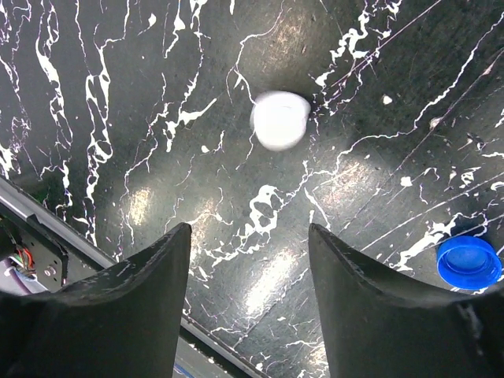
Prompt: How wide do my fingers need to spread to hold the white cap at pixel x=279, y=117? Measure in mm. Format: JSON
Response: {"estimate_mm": 36}

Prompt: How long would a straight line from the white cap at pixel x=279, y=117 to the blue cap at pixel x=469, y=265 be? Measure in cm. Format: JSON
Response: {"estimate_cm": 14.5}

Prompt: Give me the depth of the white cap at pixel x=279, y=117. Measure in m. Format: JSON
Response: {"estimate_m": 0.188}

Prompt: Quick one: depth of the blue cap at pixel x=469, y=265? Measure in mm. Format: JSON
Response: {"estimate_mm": 183}

